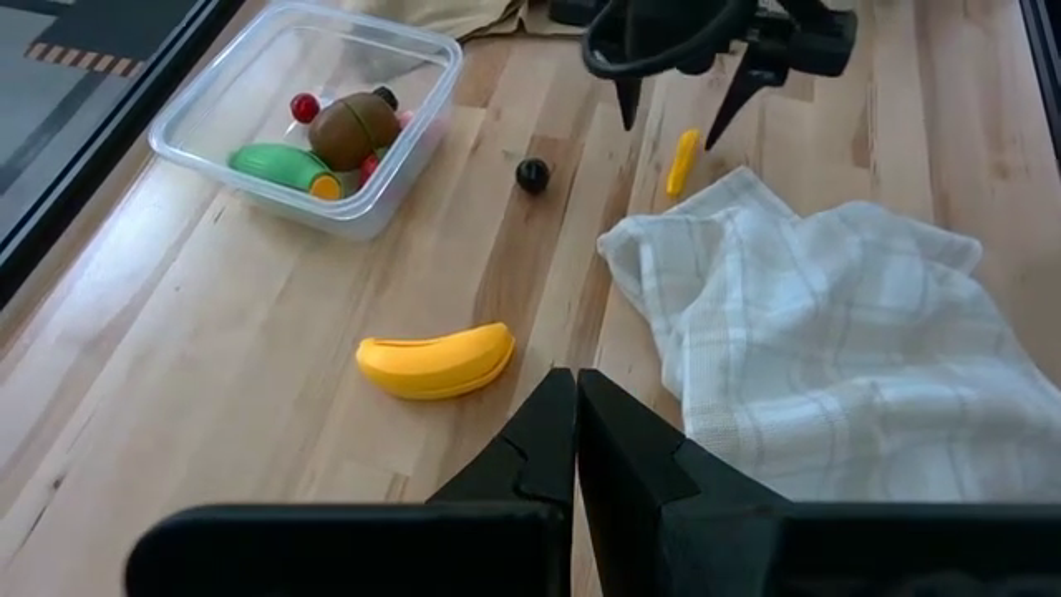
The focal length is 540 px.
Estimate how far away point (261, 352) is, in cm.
35.3
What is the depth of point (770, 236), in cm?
35.5
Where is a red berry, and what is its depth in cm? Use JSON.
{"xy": [304, 101], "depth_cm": 42.2}
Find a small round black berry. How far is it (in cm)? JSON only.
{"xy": [532, 171], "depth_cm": 39.5}
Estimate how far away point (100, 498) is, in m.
0.31
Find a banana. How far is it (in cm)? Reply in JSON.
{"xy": [436, 367], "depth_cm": 31.5}
